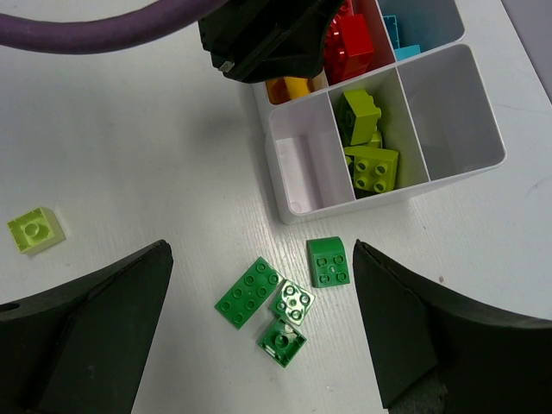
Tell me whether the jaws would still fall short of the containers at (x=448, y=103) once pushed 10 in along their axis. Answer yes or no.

No.

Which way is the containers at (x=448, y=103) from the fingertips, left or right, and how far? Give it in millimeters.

Roughly 145 mm to the right for the containers at (x=448, y=103).

